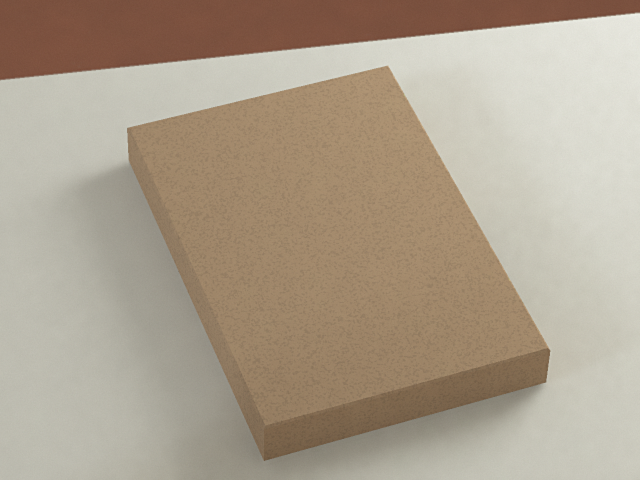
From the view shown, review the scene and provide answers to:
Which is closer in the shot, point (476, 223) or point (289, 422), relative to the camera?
point (289, 422)

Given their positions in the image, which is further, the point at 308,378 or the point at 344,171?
the point at 344,171

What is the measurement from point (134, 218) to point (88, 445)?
0.116 meters

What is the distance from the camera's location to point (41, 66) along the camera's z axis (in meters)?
2.884

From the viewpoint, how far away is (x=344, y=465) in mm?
924

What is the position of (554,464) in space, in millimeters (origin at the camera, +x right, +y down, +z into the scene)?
(86, 82, 926)

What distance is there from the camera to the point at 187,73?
42.00 inches

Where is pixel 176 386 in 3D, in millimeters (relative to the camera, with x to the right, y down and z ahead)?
(-54, 55, 948)

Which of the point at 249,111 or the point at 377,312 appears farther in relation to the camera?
the point at 249,111

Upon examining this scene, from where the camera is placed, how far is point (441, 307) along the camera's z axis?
951 millimetres

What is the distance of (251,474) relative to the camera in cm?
92.0

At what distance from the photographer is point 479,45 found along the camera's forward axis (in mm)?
1083

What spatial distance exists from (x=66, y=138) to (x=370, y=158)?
0.129 metres

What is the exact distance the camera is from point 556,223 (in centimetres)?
101.1

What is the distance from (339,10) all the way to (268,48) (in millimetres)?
107

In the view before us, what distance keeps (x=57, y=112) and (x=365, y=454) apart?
21.9cm

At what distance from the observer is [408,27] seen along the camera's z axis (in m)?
2.942

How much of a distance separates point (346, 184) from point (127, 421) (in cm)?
13.5

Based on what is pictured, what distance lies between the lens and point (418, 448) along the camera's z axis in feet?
3.051

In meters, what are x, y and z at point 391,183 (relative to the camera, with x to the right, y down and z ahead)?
(0.028, -0.022, 0.996)

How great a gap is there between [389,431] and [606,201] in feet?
0.494
